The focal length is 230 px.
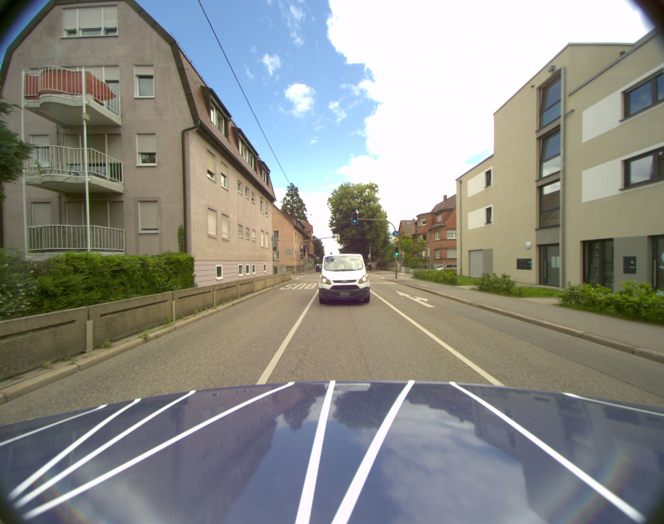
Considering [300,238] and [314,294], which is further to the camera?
[300,238]

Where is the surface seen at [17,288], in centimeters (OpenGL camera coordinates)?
(-604, -45, -446)

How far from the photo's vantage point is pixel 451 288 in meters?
13.5

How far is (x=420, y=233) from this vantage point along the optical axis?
133ft

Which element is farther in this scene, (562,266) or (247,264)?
(247,264)

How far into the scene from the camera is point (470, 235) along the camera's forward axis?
2046 cm

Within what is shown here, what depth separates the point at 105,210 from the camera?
9.85 m

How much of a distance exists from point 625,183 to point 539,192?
422 cm

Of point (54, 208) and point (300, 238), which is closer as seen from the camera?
point (54, 208)

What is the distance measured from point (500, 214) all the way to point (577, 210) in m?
5.40

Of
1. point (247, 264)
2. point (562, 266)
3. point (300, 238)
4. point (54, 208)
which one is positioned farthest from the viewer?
point (300, 238)

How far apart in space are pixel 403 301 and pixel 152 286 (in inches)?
372

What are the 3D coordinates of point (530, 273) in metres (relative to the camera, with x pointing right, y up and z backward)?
(12.05, -0.52, -14.26)

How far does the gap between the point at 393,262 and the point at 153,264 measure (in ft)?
121

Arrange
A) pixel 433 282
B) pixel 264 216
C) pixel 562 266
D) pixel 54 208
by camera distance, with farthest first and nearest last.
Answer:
pixel 264 216, pixel 433 282, pixel 562 266, pixel 54 208

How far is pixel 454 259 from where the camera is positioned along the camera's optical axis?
34671mm

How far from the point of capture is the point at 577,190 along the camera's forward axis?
449 inches

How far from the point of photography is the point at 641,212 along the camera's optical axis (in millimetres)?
9014

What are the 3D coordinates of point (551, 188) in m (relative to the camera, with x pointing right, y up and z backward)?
(12.91, 4.52, -13.76)

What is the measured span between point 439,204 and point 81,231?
160 feet

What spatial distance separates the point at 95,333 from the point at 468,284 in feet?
54.1

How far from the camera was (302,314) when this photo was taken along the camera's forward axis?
7.90 m

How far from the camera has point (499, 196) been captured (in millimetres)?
16746
